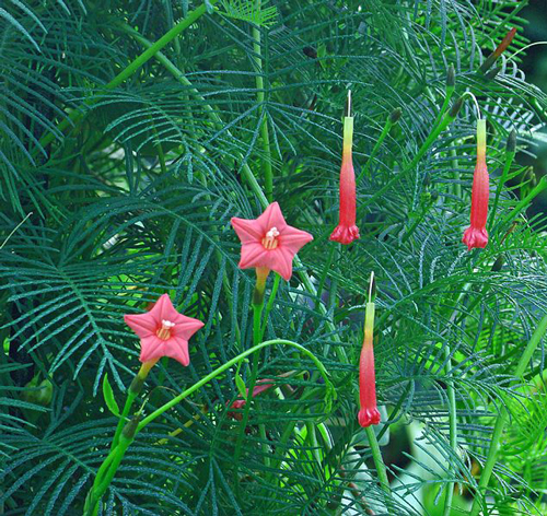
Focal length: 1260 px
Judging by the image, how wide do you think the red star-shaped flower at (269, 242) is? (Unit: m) 0.016 m wide.
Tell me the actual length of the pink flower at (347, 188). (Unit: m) I make the pink flower at (347, 188) about 0.040 m.
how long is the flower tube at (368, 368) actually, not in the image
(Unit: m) My estimate is 0.039 m.
